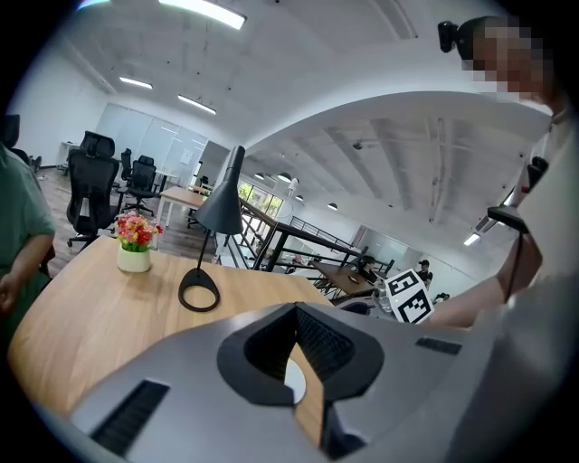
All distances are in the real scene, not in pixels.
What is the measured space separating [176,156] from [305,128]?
4528 mm

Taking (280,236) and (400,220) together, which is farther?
(400,220)

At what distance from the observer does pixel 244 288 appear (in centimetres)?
56.2

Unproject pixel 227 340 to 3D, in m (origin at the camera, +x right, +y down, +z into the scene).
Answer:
(-0.032, 0.054, 0.054)

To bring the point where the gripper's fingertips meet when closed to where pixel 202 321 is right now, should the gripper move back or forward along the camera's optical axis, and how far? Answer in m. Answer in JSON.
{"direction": "forward", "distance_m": 0.205}

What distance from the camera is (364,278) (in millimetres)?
1758

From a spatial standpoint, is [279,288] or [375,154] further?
[375,154]

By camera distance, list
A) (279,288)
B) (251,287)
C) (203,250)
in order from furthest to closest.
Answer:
(279,288), (251,287), (203,250)

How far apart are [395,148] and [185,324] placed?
372.2cm

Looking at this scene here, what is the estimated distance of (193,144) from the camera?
353.5 cm

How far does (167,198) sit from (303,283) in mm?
1788

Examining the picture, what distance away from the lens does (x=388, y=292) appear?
0.204 m

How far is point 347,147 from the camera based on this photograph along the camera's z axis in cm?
303.2

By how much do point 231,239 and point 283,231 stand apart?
51.62 inches

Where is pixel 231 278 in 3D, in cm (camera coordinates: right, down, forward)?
(-27.7, 21.5, 58.2)

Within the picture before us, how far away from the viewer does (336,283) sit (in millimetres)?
1234

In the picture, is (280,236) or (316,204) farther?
(316,204)

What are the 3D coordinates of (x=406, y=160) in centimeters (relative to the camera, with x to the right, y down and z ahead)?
(254.4, -159.5, 226.5)

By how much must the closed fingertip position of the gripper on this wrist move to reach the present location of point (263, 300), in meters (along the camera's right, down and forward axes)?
(-0.127, 0.241, 0.437)

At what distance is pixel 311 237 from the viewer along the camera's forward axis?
5.018ft

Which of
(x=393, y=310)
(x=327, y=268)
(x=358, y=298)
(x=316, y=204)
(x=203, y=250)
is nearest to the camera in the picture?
(x=393, y=310)

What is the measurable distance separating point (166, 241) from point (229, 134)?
448.8 centimetres

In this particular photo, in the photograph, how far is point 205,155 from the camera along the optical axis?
13.376ft

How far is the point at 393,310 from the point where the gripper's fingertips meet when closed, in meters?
0.176

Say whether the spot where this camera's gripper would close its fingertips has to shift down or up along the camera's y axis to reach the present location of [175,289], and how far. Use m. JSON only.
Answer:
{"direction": "down", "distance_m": 0.141}

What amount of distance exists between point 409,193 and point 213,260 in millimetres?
5162

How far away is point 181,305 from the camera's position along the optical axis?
32.2 centimetres
